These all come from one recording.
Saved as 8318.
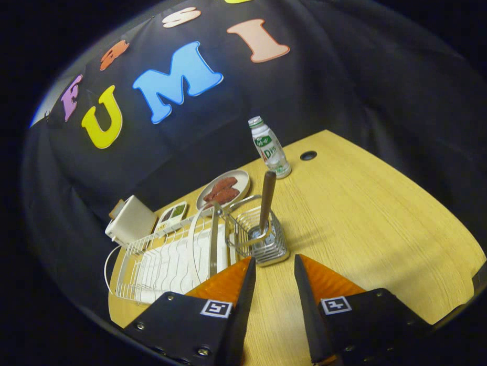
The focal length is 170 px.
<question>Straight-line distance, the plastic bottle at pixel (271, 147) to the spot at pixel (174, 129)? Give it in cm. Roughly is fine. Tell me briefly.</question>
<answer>Roughly 46 cm.</answer>
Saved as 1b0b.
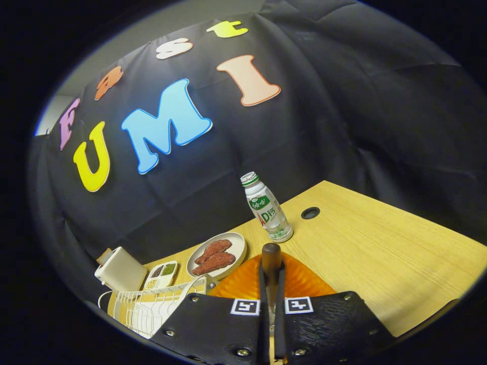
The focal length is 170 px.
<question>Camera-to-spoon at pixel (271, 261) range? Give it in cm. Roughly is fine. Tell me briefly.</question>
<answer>10 cm from the camera.</answer>
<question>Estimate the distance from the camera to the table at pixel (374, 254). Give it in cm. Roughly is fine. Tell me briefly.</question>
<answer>Depth: 19 cm.</answer>
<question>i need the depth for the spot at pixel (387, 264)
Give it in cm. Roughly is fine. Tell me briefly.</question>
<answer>Estimated at 15 cm.</answer>
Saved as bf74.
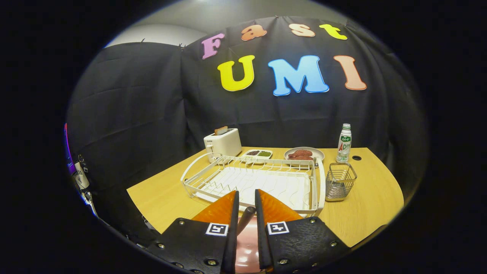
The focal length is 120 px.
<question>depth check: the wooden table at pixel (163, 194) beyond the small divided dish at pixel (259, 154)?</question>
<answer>Nope</answer>
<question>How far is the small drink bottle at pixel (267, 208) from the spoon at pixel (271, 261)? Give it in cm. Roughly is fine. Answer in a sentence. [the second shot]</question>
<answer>That's roughly 24 cm.</answer>
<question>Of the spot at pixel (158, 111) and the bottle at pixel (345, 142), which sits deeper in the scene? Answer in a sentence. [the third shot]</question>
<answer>The more distant is the spot at pixel (158, 111).</answer>
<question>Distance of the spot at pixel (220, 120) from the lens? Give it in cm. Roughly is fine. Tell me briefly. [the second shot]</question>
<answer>Roughly 56 cm from the viewpoint.</answer>
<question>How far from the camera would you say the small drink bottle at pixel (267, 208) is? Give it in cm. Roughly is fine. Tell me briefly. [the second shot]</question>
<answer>Approximately 34 cm.</answer>
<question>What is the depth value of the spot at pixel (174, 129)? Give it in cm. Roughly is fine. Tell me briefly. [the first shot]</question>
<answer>65 cm or so.</answer>
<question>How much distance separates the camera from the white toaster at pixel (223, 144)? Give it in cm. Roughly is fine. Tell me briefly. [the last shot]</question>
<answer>61 cm or so.</answer>
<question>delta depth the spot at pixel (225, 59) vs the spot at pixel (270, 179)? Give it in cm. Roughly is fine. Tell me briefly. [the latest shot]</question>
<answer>Approximately 37 cm.</answer>
